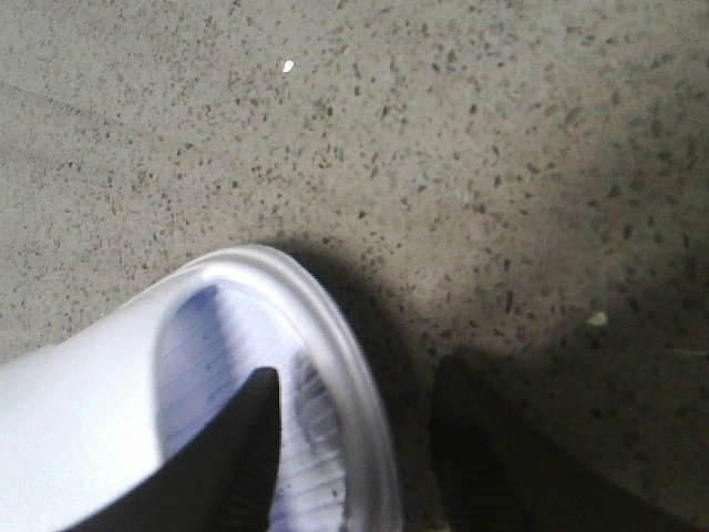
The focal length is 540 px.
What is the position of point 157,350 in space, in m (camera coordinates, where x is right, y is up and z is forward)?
(-0.050, -0.024, 0.136)

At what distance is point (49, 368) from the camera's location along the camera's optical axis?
0.505 feet

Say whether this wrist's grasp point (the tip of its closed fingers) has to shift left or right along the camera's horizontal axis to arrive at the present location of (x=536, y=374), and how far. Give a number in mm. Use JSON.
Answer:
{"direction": "right", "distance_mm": 37}

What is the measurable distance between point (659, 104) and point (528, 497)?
0.082 metres

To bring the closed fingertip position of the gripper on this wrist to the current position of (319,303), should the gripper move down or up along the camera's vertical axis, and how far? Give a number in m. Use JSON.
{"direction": "up", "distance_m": 0.021}

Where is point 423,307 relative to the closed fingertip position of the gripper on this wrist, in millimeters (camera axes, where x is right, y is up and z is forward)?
(15, 19, 17)

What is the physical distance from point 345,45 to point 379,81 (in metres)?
0.019

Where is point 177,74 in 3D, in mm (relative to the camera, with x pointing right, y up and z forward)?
(-70, 69, 211)

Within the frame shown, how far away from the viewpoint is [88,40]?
0.848ft

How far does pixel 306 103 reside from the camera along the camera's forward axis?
167mm

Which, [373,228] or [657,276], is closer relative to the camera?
[657,276]

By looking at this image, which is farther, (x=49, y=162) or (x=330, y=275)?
(x=49, y=162)

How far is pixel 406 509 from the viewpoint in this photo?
0.131 meters

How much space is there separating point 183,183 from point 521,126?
4.99 inches

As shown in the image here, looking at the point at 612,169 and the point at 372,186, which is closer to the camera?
the point at 612,169

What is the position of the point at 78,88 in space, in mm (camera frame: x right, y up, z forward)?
(-133, 79, 259)

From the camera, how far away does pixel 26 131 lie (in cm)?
28.9

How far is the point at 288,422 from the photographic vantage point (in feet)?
0.431

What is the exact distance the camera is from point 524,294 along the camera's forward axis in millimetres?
120

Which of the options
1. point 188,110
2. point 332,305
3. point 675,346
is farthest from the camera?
point 188,110

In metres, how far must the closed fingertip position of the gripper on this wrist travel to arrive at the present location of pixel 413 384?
0.021

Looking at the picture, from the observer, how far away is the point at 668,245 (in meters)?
0.105

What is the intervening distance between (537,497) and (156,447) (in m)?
0.091

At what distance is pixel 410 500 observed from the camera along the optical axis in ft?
0.428

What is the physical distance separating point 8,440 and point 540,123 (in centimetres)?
16.8

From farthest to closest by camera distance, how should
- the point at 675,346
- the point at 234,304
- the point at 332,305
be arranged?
1. the point at 234,304
2. the point at 332,305
3. the point at 675,346

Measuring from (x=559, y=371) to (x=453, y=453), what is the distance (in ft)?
0.103
